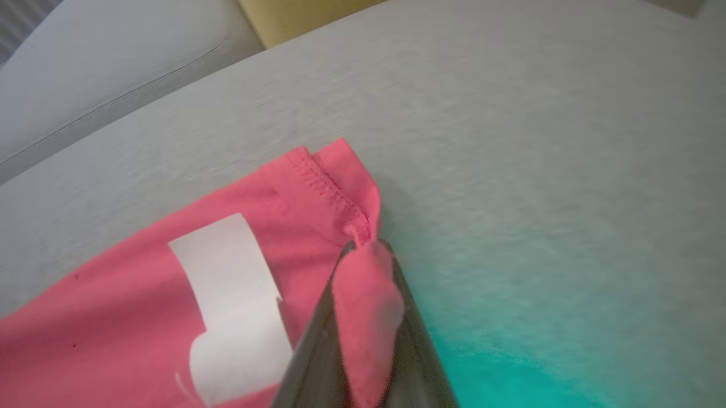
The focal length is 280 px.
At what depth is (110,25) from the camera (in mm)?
424

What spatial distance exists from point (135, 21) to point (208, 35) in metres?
0.146

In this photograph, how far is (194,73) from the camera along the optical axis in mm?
375

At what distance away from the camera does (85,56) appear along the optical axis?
15.00 inches

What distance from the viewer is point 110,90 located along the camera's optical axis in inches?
13.95

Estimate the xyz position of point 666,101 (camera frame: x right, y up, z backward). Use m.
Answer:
(0.135, 0.056, -0.117)

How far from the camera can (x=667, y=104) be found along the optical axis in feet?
0.381

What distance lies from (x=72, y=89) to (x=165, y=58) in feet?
0.438

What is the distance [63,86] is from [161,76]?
0.142m

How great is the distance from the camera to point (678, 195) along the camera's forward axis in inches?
3.76

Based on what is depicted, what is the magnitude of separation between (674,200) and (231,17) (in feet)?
1.773

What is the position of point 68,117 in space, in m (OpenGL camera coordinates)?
(-0.389, 0.145, -0.350)

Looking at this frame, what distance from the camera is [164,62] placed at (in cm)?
36.4

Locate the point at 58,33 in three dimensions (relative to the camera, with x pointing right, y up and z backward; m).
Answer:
(-0.551, 0.350, -0.464)

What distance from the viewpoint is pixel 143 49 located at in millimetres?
369

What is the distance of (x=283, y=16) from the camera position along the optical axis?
0.336 meters
